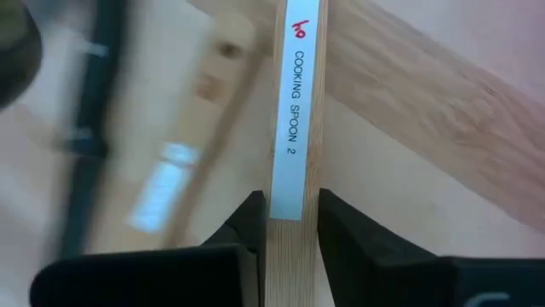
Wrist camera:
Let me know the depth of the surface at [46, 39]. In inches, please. The surface at [46, 39] sits about 5.9 in away.
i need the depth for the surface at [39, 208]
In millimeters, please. Estimated at 145 mm.
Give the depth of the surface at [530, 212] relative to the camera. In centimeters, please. Roughly 12.1 cm from the viewpoint.
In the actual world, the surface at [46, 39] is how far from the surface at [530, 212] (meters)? I'd say 0.257 m.
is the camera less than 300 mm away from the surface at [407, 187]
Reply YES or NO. YES.
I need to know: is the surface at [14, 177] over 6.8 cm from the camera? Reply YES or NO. YES.
